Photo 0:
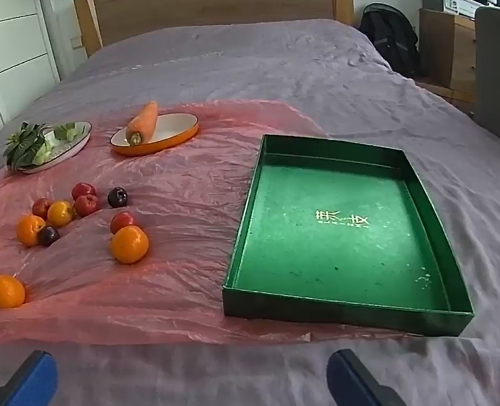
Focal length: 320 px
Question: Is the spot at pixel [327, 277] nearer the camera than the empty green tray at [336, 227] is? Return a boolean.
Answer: true

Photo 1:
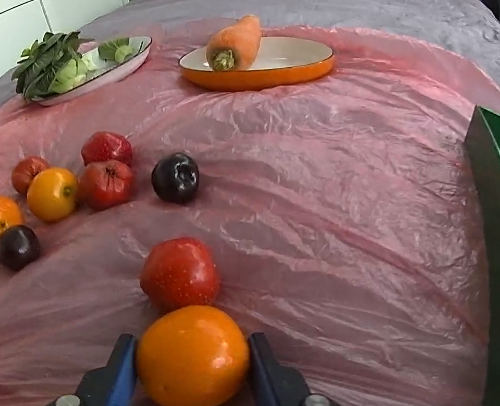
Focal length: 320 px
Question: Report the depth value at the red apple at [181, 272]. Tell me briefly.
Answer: 4.7 inches, roughly.

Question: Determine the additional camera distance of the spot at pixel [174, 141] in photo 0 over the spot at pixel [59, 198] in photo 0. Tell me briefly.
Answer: 4.1 inches, approximately.

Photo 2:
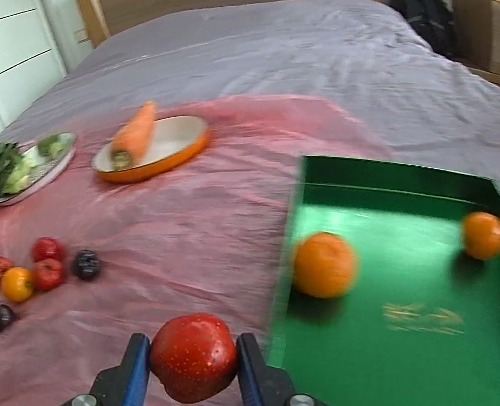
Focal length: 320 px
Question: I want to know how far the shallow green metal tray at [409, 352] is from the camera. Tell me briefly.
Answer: About 6.9 inches.

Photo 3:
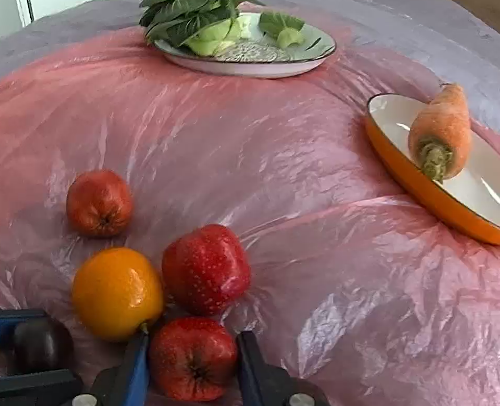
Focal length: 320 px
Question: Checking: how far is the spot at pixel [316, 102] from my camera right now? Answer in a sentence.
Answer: The depth is 10.0 inches.

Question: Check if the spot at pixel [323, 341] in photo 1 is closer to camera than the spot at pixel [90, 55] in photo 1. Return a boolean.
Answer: true

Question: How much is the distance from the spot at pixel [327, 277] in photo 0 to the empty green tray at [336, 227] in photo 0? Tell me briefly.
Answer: Just about 3.0 inches.

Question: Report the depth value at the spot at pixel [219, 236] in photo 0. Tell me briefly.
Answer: Close to 13.3 inches.

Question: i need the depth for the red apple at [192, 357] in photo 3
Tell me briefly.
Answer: Estimated at 3.7 inches.

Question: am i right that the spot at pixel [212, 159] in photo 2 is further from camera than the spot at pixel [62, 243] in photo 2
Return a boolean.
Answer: true

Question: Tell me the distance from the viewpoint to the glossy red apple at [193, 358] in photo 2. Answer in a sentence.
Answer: It's roughly 3.6 inches from the lens.

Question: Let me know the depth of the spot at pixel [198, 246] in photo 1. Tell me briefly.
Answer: About 5.0 inches.

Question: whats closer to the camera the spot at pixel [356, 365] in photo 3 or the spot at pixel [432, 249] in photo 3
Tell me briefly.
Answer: the spot at pixel [356, 365] in photo 3

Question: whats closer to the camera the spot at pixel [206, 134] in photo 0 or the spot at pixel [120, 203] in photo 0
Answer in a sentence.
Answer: I'd say the spot at pixel [120, 203] in photo 0.

